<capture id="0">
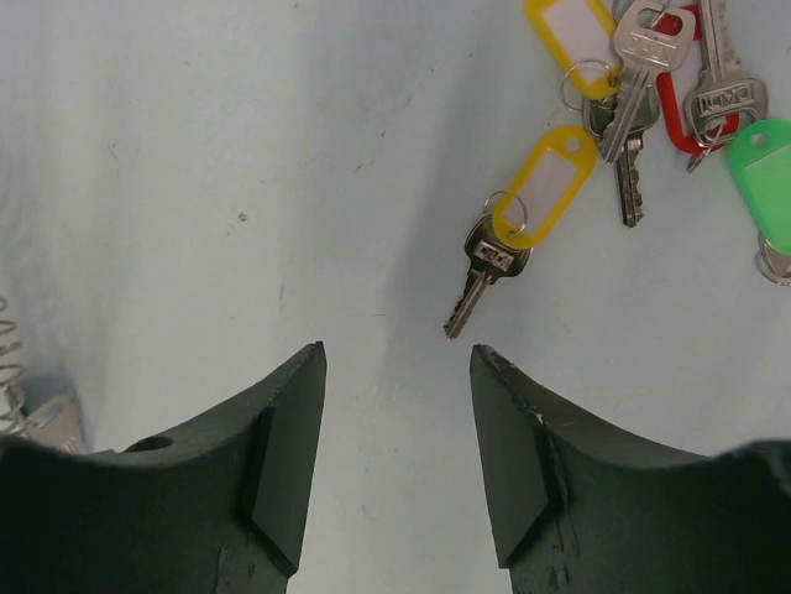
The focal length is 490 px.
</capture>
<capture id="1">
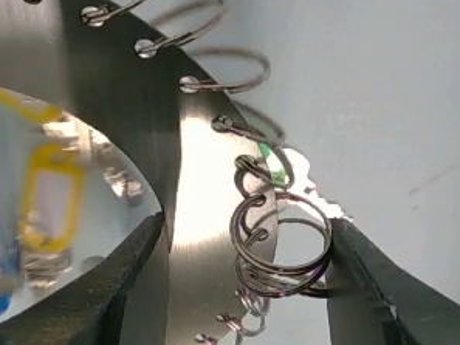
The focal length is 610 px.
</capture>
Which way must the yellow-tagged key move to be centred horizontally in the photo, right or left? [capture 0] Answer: left
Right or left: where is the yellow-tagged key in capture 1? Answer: left
